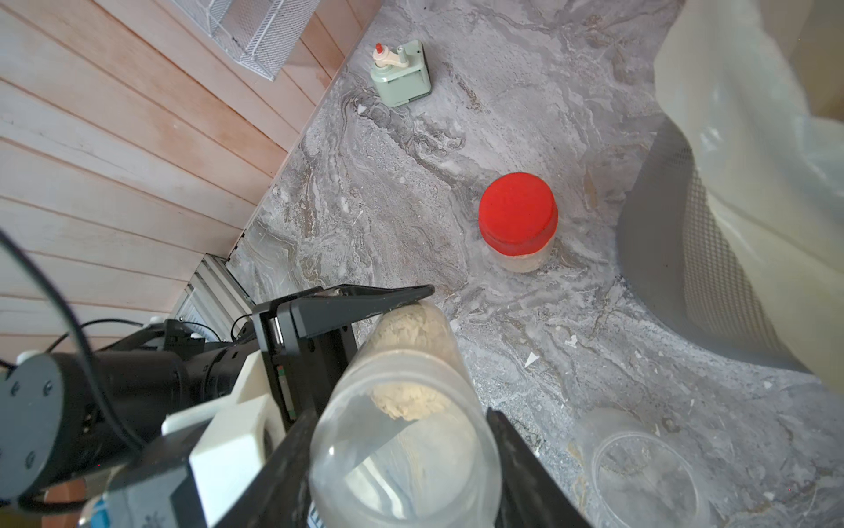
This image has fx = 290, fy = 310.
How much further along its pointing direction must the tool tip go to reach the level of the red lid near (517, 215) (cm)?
around 19.2 centimetres

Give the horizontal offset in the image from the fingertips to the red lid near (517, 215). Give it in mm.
right by 98 millimetres

